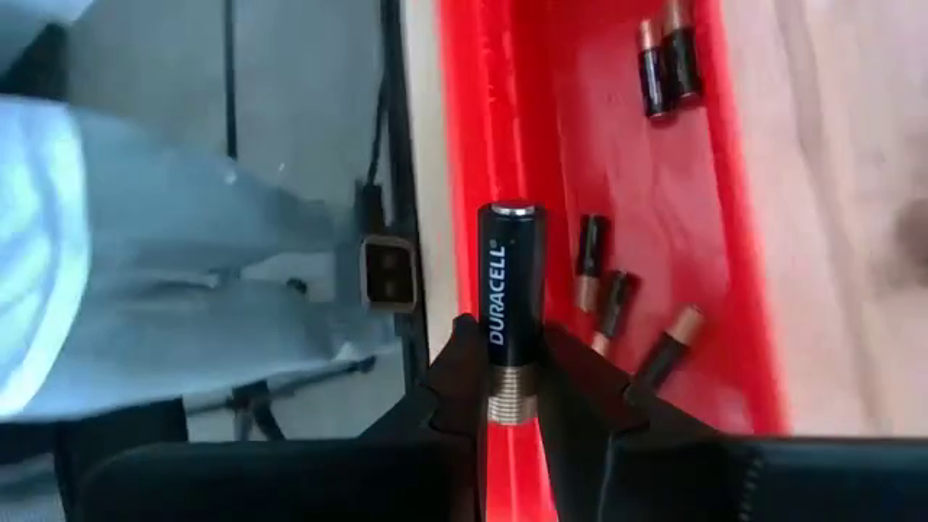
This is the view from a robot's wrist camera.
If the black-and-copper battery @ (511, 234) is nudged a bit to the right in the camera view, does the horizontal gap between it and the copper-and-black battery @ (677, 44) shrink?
yes
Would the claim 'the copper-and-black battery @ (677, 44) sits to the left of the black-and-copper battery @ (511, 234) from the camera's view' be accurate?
no
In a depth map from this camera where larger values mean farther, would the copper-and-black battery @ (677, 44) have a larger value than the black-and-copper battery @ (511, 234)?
yes
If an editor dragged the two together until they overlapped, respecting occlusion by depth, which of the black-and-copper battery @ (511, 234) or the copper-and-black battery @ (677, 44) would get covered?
the copper-and-black battery
